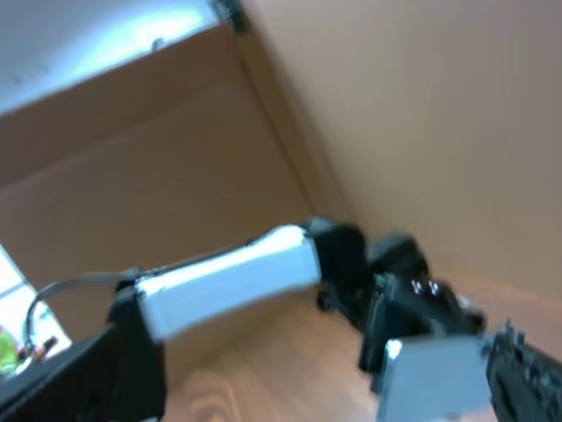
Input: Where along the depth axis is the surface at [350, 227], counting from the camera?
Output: ~41.7 centimetres
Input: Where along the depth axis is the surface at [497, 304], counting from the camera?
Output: ~70.2 centimetres
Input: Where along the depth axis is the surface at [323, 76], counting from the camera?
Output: ~88.6 centimetres
